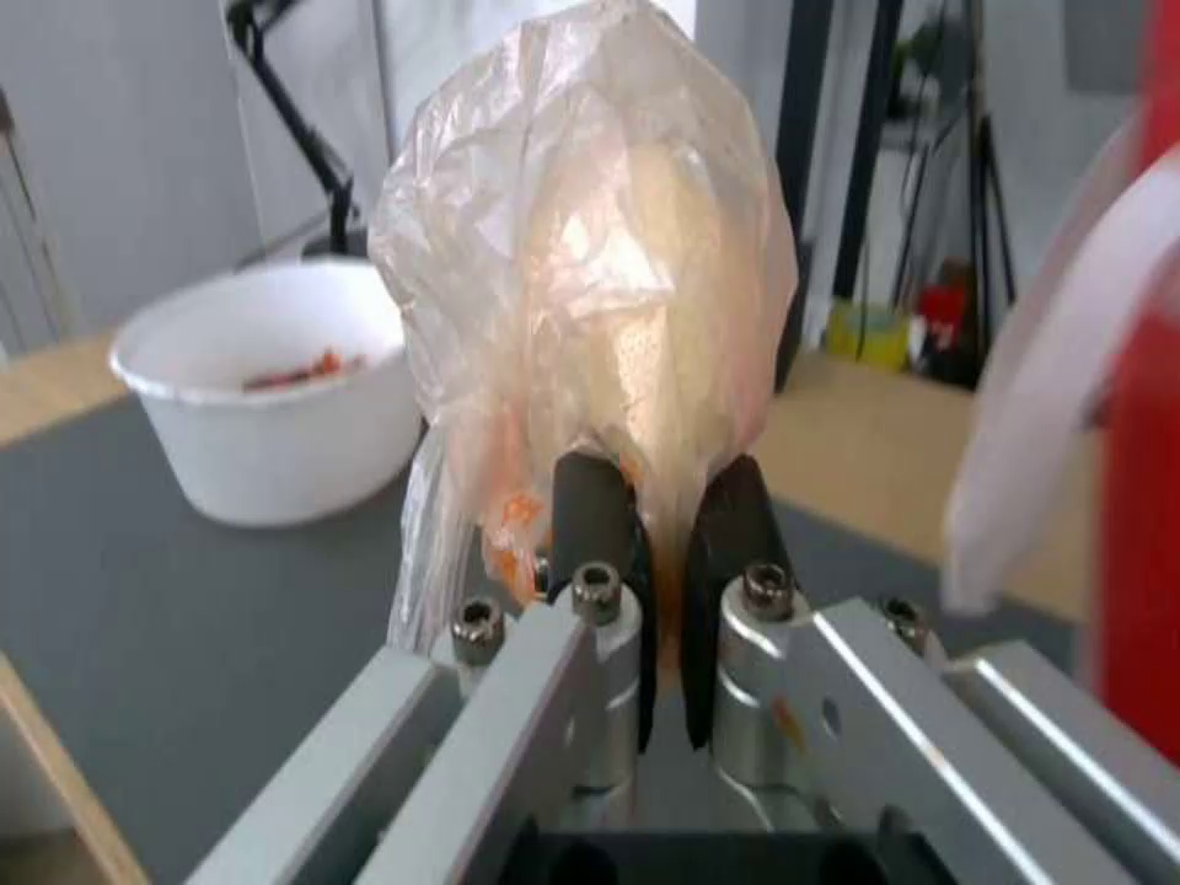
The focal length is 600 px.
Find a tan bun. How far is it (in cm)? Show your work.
Pixel: (591, 272)
Endpoints: (529, 390), (737, 385)
Size in the image = sqrt((737 - 529)^2 + (390 - 385)^2) = 208 px
Physical size ≈ 4.1 cm
Distance from the camera = focal length * physical size / size in the image = 600 * 4.1 / 208 = 11.8 cm
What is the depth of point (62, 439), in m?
0.512
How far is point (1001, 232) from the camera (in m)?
2.290
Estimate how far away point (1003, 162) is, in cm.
235.6
